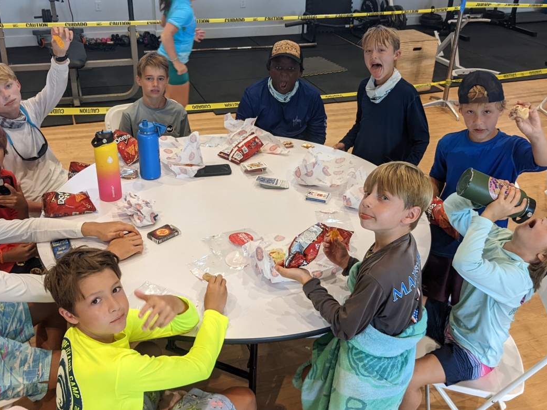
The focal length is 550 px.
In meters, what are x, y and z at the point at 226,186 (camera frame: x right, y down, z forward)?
(-0.22, -0.09, 2.49)

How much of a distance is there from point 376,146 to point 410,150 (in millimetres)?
188

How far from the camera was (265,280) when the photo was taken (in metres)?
1.91

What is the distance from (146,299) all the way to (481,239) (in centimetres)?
112

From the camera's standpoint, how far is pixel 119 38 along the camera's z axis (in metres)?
7.38

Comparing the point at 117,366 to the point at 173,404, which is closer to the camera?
the point at 117,366

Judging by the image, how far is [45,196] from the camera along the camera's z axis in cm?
224

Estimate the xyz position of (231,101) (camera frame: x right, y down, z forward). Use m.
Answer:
(-0.44, -1.07, 5.68)

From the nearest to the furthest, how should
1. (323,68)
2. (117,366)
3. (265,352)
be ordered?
(117,366), (265,352), (323,68)

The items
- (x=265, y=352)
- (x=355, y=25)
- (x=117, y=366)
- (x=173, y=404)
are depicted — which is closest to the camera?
(x=117, y=366)

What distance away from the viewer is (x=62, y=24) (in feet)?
17.8

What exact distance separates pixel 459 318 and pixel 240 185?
1078mm

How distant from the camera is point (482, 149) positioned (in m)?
2.51

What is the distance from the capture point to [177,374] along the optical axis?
154 cm

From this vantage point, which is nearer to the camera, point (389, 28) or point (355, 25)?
point (389, 28)

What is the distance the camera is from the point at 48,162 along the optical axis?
2894 millimetres

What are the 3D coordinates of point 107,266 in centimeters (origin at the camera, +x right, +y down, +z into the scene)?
(-48, 18, 158)

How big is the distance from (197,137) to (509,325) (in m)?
1.54

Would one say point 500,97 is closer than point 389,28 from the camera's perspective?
Yes

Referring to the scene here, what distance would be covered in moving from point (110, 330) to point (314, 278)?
65 cm

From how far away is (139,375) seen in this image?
1.50 m

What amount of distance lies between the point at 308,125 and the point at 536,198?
6.55 ft

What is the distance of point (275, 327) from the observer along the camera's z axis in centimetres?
169
